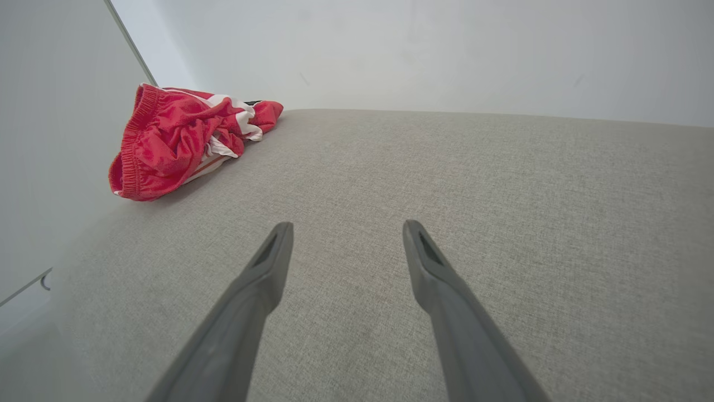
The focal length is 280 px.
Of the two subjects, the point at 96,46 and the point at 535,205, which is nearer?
the point at 535,205

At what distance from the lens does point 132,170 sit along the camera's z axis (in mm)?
298

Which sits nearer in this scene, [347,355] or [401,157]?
[347,355]

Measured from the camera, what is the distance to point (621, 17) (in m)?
0.339

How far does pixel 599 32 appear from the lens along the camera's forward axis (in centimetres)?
36.2

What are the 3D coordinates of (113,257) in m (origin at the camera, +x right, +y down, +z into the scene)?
(-0.283, 0.042, 0.304)

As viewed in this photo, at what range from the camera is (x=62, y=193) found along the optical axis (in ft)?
2.584

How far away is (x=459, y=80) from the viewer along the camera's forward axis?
0.503 metres

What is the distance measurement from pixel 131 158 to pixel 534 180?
0.405 meters

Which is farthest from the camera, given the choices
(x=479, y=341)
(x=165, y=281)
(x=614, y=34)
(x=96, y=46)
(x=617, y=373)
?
(x=96, y=46)

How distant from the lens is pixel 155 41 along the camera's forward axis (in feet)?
2.912

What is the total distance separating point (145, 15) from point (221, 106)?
2.786ft

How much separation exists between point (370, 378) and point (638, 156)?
0.263 metres

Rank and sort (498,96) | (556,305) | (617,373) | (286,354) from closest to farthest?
1. (617,373)
2. (556,305)
3. (286,354)
4. (498,96)

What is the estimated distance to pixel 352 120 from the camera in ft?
1.297

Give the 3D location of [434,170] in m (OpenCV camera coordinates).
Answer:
(0.070, -0.047, 0.249)

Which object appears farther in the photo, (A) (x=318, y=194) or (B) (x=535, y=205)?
(A) (x=318, y=194)

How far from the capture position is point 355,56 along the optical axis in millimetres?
586

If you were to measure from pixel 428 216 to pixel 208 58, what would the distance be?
99.0 centimetres

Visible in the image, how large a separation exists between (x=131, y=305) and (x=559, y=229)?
0.352 meters

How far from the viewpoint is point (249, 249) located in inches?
9.31

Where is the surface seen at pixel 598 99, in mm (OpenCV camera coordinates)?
(374, -190, 408)
